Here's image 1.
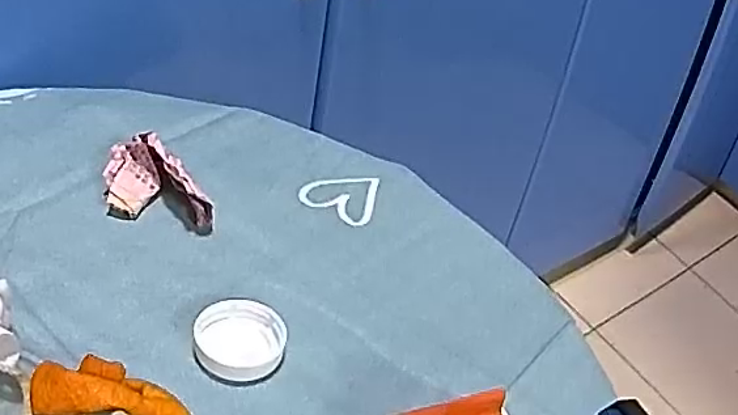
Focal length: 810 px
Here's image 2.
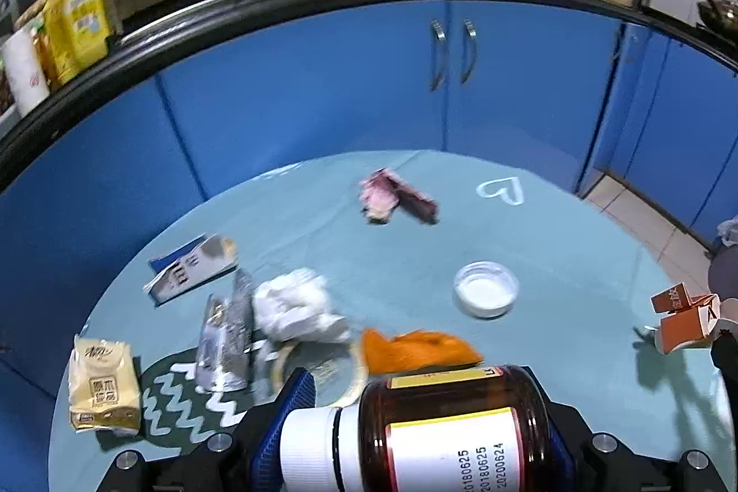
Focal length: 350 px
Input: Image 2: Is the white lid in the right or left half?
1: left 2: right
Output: 2: right
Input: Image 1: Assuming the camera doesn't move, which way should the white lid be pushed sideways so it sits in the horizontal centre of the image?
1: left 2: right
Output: 2: right
